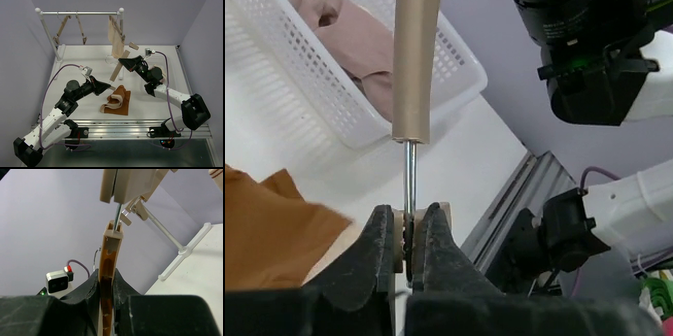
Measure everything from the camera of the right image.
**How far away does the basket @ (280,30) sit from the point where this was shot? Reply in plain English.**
It's about 440 millimetres away.

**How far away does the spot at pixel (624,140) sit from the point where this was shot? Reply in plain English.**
It's about 768 millimetres away.

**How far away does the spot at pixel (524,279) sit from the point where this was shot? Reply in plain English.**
It's about 591 millimetres away.

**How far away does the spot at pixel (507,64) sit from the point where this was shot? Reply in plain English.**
It's about 788 millimetres away.

